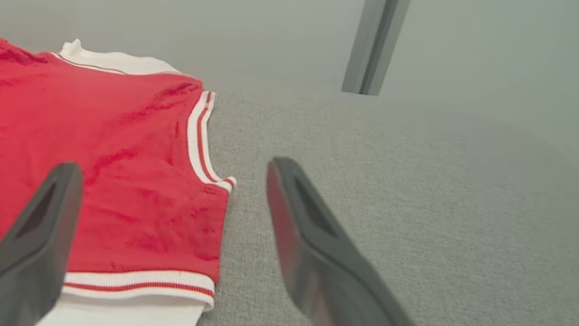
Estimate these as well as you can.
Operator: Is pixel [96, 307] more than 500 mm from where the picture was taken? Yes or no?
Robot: no
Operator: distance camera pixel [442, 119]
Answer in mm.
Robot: The depth is 521 mm.
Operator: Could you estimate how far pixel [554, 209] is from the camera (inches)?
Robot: The camera is 16.1 in from pixel [554, 209].
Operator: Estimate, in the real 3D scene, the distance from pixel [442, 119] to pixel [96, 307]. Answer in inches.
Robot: It comes to 16.0 in.
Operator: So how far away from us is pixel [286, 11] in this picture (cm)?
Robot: The depth is 78.0 cm.
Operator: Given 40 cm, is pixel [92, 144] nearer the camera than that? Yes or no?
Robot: yes
